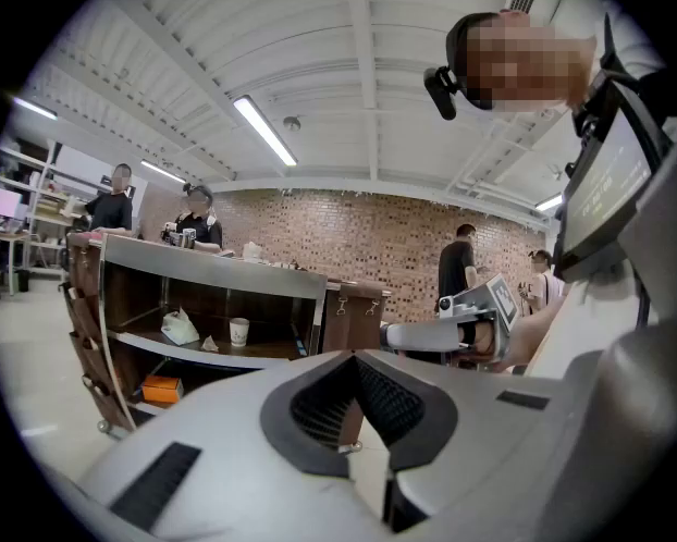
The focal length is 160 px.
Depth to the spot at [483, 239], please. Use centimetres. approximately 201.3 centimetres
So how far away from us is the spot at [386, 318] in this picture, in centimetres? approximately 229.8 centimetres
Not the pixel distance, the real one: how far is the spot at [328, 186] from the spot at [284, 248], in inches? approximately 48.7 inches
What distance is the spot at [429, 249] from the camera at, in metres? approximately 2.212 metres
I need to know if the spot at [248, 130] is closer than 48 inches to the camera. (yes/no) no
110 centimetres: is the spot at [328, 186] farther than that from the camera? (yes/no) yes
